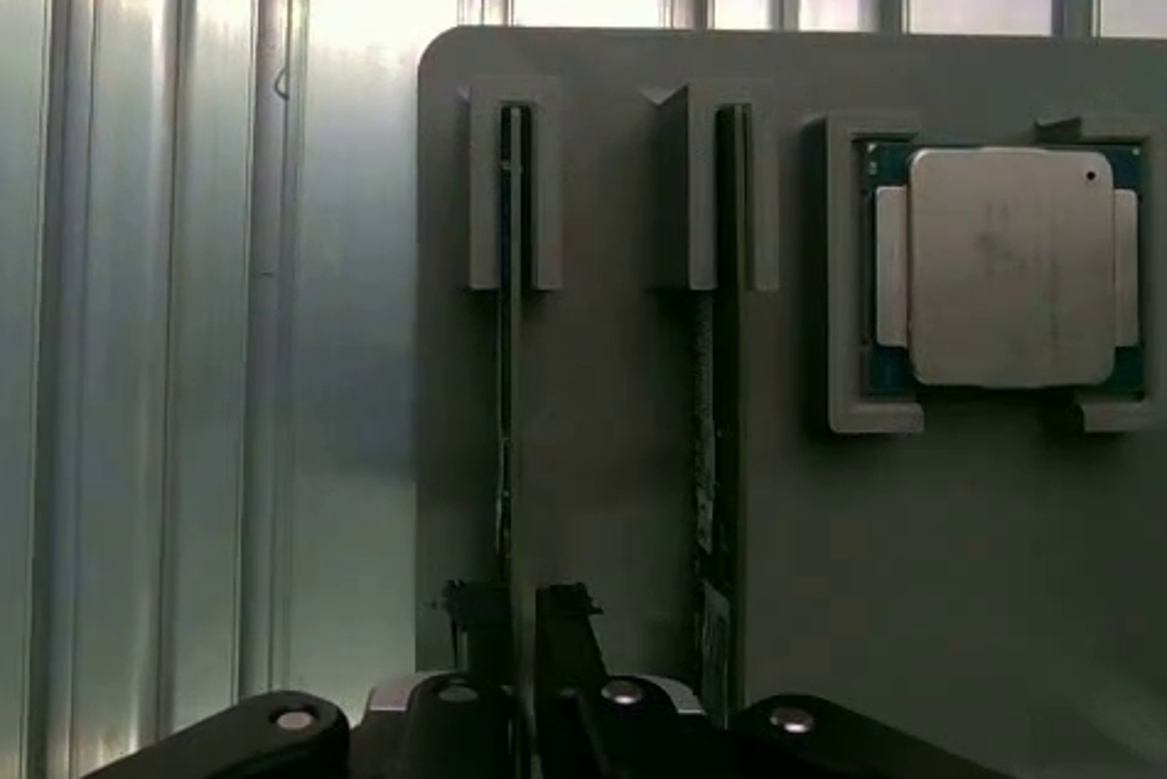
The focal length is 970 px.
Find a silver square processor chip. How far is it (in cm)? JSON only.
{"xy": [1008, 224], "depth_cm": 17.1}
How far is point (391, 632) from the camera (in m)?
0.18
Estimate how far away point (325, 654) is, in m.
0.18
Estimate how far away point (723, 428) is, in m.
0.16
